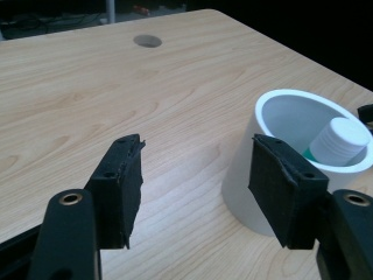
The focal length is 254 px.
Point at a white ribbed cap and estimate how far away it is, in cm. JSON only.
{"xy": [339, 140], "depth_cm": 16.2}
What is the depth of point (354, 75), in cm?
63.8
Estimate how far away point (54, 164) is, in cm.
24.0
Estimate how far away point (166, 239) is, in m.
0.205
